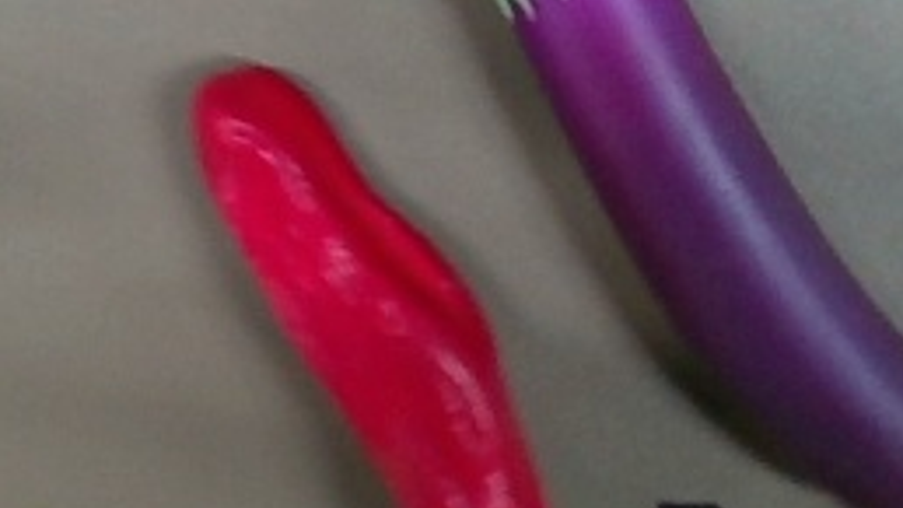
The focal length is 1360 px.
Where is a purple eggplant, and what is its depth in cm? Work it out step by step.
Pixel: (698, 194)
Edges: (584, 167), (726, 76)
Size in the image = √((726 - 584)² + (167 - 76)²) = 169 px
Real size ≈ 3.6 cm
Distance = focal length × real size / size in the image = 1360 × 3.6 / 169 = 29.0 cm
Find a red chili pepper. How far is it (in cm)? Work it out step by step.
Pixel: (372, 306)
Edges: (335, 399), (484, 323)
Size in the image = √((484 - 335)² + (399 - 323)²) = 167 px
Real size ≈ 3.7 cm
Distance = focal length × real size / size in the image = 1360 × 3.7 / 167 = 30.1 cm
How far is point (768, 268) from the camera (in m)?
0.292
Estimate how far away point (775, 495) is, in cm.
34.4
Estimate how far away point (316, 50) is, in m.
0.312
